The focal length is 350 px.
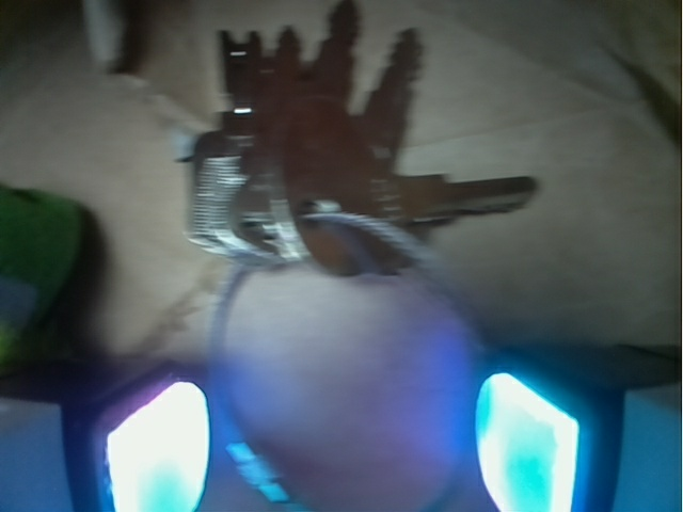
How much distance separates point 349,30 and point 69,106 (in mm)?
66

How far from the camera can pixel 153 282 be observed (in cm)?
7.0

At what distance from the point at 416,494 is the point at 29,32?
138 mm

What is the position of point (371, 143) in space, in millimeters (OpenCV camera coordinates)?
(9, -23, 68)

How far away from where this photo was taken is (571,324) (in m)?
0.062

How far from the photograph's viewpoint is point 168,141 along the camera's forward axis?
0.074m

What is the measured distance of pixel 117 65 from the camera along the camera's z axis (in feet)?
0.203

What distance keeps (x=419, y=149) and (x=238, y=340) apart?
0.170ft

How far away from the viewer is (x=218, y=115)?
0.070 meters

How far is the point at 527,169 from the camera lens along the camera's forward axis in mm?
68

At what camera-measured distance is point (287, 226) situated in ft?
0.203

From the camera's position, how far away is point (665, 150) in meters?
0.065

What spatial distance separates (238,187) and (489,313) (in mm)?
51

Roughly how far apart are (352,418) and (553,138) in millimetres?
68

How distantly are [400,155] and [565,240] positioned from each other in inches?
1.40

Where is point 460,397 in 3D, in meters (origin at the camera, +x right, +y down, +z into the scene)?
(0.025, 0.025, 0.063)

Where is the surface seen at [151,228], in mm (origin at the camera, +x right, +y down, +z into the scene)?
(-36, -7, 72)

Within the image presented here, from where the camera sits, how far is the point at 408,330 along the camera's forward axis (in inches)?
2.58
